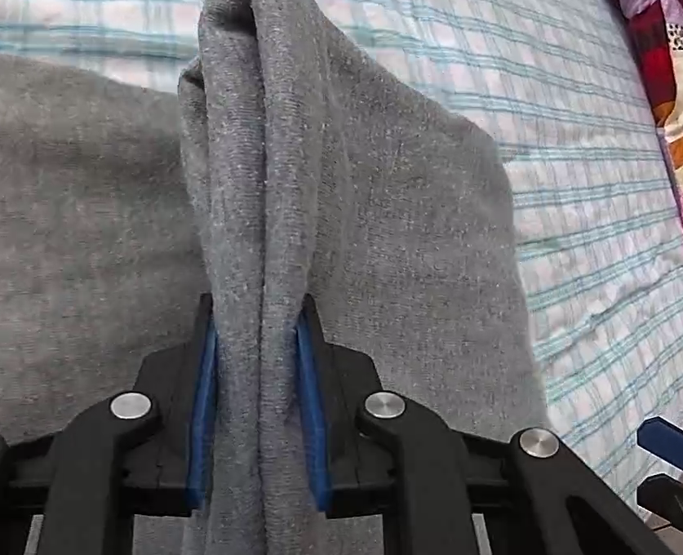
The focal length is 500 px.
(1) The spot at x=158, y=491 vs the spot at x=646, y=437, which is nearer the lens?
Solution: spot at x=158, y=491
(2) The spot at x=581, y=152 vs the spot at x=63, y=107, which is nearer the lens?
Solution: spot at x=63, y=107
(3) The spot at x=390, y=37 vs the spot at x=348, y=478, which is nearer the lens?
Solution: spot at x=348, y=478
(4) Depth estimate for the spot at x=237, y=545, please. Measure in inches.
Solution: 3.9
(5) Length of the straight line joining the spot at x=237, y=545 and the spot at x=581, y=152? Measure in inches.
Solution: 16.1
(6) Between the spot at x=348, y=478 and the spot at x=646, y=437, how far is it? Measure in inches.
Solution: 9.1
